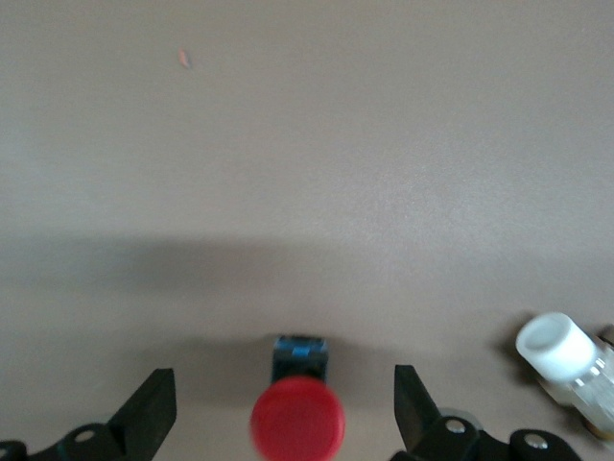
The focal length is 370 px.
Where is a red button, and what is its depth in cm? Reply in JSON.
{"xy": [297, 423], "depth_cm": 15.1}
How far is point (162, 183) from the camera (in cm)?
22.5
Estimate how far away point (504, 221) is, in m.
0.233
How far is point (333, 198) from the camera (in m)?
0.229
